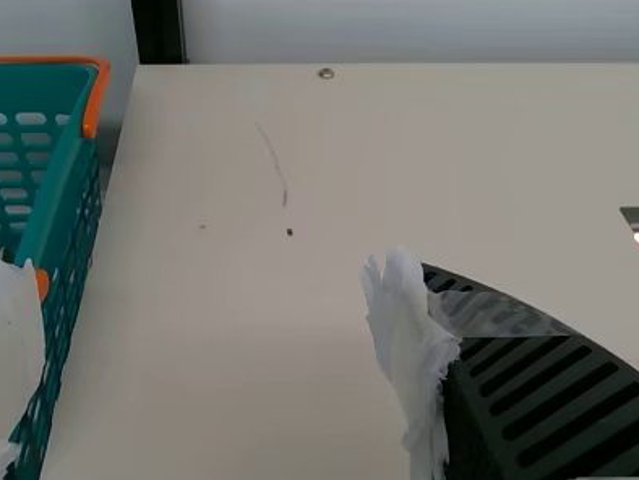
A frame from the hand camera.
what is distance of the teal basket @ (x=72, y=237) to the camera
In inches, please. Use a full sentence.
Relative to the camera, the teal basket @ (x=72, y=237) sits at a depth of 14.4 inches.

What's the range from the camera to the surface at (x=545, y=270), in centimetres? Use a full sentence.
The camera sees the surface at (x=545, y=270) at a depth of 42.5 centimetres.

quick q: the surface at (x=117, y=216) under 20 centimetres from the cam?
No

